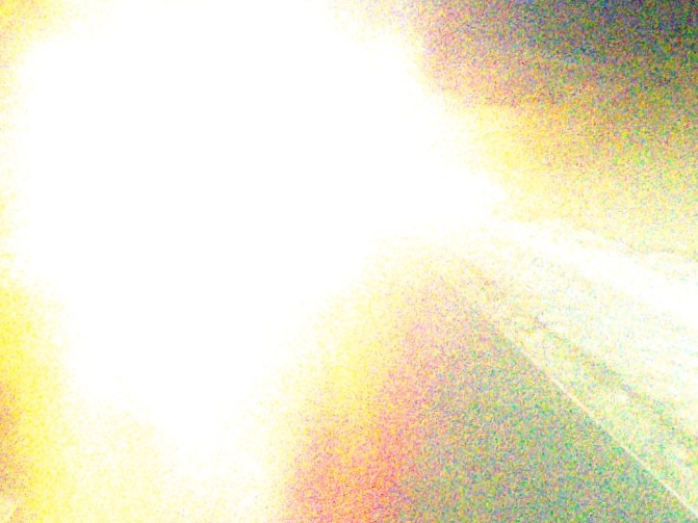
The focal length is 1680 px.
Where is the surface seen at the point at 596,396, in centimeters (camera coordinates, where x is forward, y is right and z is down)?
(1053, 154, 80)

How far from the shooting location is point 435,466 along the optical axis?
8.37 m

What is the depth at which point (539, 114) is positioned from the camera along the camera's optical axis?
104 ft

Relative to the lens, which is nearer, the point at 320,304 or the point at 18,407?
the point at 18,407

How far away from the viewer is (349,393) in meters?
10.5

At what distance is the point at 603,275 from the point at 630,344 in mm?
6249

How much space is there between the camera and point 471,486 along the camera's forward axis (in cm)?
782

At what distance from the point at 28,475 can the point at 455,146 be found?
39990 mm

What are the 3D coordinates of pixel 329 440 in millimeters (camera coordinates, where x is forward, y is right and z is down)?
(8781, -102, 882)

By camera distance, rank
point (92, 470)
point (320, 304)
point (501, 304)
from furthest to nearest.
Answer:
point (320, 304) > point (501, 304) > point (92, 470)

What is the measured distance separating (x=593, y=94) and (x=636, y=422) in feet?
55.5

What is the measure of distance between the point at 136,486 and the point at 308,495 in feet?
2.61

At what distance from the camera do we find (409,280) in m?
19.3

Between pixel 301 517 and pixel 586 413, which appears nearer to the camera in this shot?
pixel 301 517

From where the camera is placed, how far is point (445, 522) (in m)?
7.11

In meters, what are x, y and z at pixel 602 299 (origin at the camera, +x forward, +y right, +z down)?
(16.17, 2.43, 0.34)

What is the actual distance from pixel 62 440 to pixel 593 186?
58.9 ft

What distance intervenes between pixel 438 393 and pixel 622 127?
43.3ft

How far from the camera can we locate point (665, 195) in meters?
20.5

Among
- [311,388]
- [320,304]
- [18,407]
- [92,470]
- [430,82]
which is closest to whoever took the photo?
[92,470]

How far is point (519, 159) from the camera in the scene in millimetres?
34388

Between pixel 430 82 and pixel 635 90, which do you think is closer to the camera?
pixel 635 90

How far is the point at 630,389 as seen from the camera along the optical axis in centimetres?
1022
